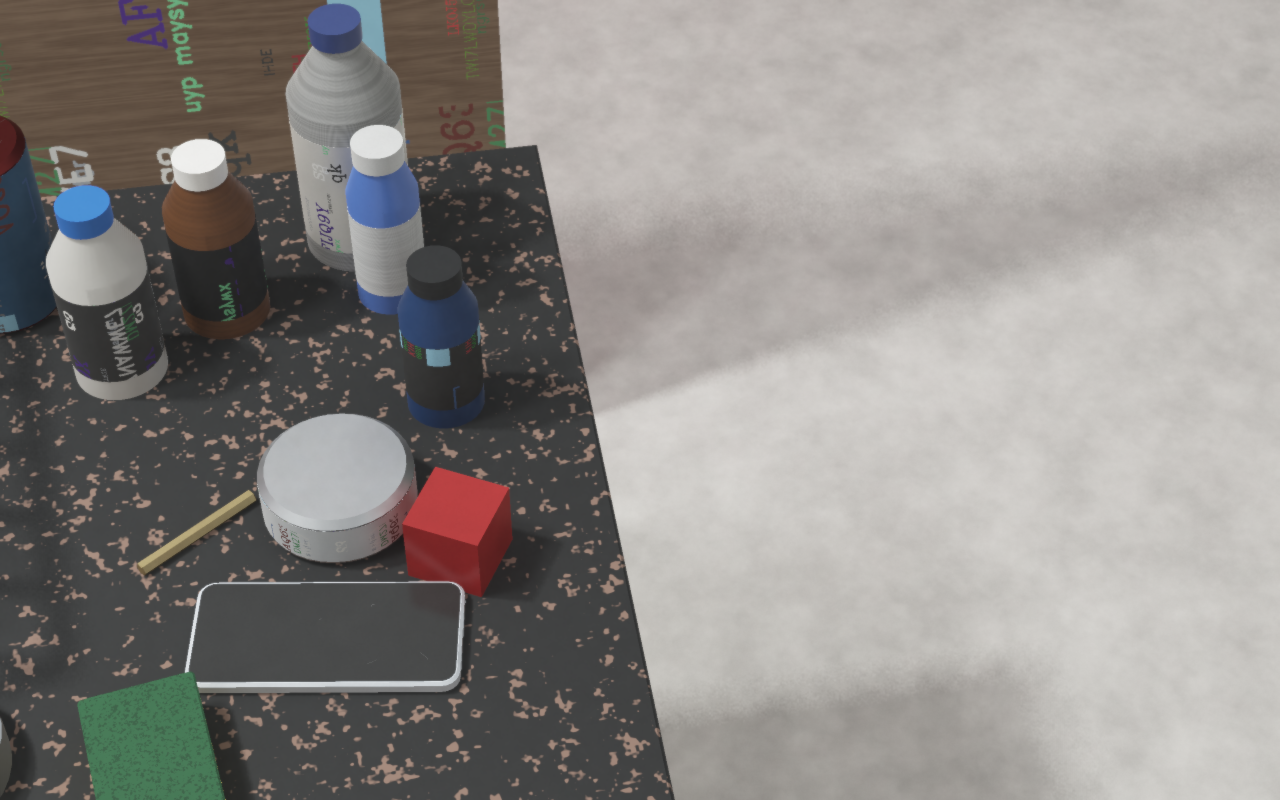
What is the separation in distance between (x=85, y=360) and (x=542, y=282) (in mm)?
276

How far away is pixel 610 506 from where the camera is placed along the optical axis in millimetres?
1191

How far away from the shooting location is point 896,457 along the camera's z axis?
210.3 cm

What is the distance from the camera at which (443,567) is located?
1.139 metres

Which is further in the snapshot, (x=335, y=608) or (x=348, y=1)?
(x=348, y=1)

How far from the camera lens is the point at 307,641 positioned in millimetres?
1115

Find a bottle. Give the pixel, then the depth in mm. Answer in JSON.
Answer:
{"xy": [214, 244], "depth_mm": 1226}

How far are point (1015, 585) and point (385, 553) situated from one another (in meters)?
0.963

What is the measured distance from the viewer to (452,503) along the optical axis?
113.5 cm

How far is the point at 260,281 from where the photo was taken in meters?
1.271

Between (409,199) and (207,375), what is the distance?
0.519 feet

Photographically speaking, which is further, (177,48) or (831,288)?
(831,288)

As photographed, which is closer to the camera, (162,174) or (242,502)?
(242,502)

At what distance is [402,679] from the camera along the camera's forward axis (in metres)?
1.099

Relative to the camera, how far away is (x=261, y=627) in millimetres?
1122

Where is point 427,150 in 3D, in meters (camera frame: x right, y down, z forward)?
(-0.181, -0.213, 1.837)

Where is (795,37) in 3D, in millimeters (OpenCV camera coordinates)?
(186, -433, 2568)

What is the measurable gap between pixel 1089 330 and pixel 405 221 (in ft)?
3.767
